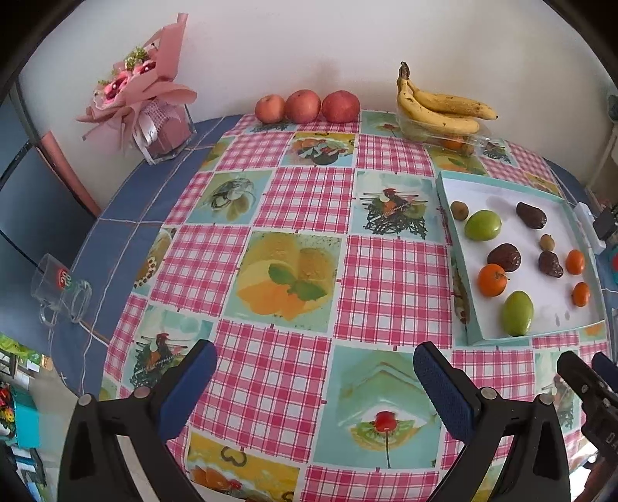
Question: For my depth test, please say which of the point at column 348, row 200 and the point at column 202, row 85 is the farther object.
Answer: The point at column 202, row 85.

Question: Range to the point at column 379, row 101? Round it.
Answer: 42 centimetres.

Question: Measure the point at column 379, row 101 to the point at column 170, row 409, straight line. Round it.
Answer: 59 centimetres.

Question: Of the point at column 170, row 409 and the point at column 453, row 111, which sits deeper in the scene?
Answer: The point at column 453, row 111.

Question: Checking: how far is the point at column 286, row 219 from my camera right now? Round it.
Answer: 30 centimetres.

